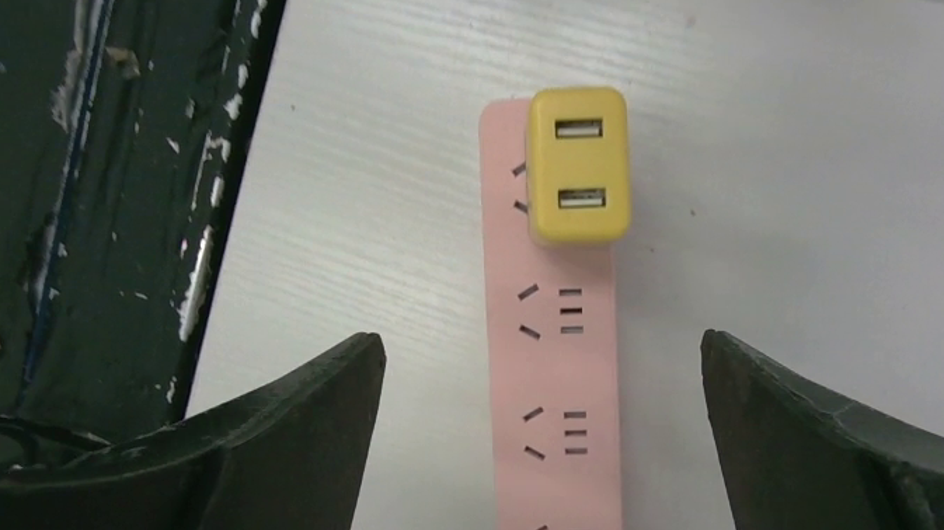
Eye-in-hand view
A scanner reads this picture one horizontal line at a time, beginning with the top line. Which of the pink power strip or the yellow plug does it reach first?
the yellow plug

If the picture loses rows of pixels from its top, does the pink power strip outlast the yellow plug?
yes

